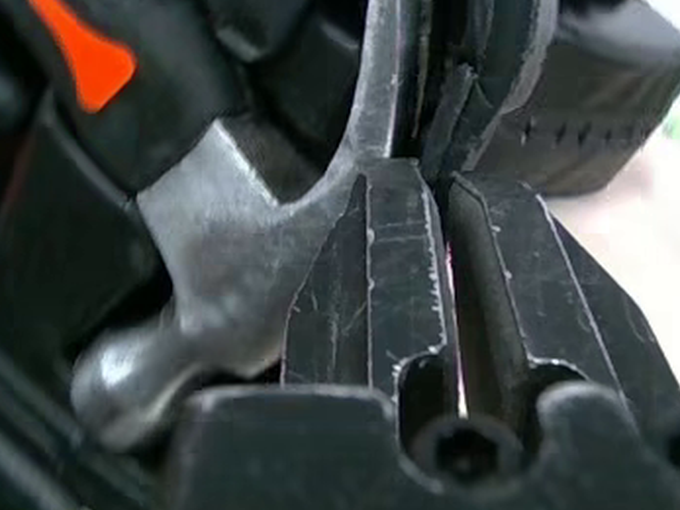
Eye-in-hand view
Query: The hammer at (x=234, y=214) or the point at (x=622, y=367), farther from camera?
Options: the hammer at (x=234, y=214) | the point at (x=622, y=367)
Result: the hammer at (x=234, y=214)
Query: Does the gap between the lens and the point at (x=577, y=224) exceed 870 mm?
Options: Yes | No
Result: No
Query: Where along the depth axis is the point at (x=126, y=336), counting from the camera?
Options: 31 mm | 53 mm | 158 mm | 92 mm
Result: 158 mm
